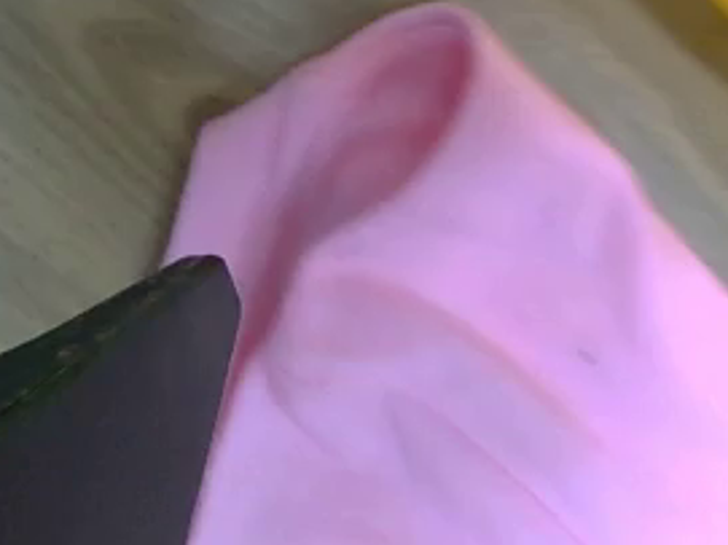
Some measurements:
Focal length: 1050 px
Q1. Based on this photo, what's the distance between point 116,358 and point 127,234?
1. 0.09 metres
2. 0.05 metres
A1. 1. 0.09 metres

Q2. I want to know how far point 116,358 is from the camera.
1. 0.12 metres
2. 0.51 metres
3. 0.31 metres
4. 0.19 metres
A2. 1. 0.12 metres

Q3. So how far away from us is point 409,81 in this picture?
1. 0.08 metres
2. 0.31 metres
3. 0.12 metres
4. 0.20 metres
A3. 4. 0.20 metres

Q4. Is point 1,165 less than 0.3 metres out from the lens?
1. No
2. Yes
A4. 2. Yes

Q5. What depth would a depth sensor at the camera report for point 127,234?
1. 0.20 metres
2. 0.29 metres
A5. 1. 0.20 metres

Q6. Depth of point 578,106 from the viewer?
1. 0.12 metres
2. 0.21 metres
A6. 2. 0.21 metres

